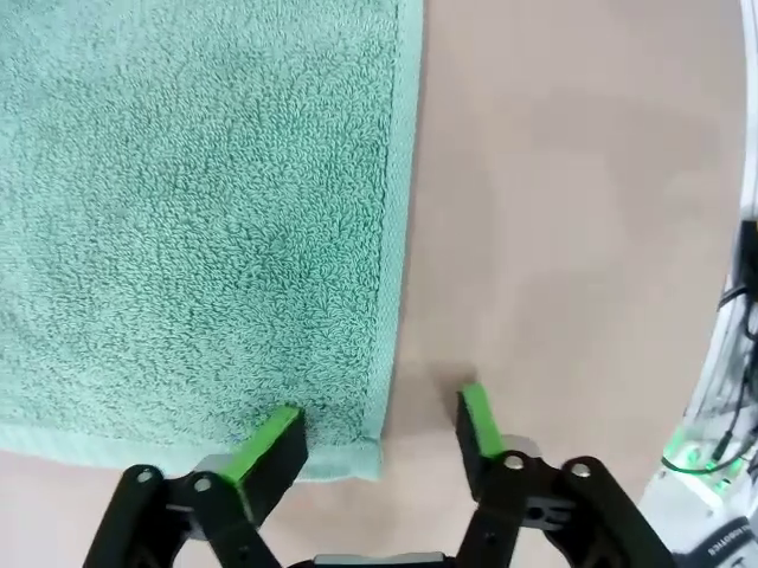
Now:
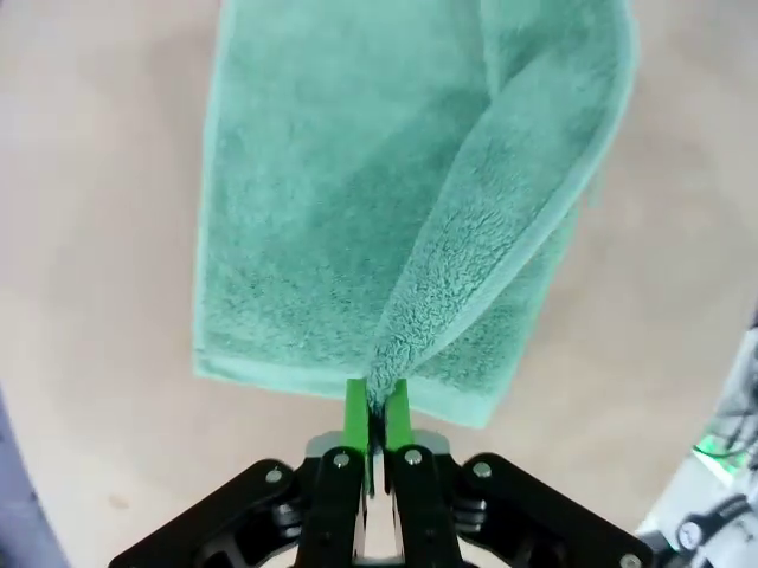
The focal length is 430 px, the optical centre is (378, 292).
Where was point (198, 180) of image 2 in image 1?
out of view
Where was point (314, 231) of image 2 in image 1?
out of view
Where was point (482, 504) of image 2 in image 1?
on the gripper
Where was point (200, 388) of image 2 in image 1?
out of view
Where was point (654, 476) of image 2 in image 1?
hidden
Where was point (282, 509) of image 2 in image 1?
on the gripper
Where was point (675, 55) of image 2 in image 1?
out of view
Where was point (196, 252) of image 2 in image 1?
out of view
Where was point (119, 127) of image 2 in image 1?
out of view
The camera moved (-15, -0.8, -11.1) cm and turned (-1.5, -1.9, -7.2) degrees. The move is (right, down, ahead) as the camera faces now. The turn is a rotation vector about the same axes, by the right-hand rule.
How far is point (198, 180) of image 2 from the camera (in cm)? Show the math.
Match in image 1: out of view, so can't triangulate
Depth ≈ 20.6 cm
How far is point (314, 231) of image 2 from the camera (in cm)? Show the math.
Match in image 1: out of view, so can't triangulate
Depth ≈ 21.9 cm
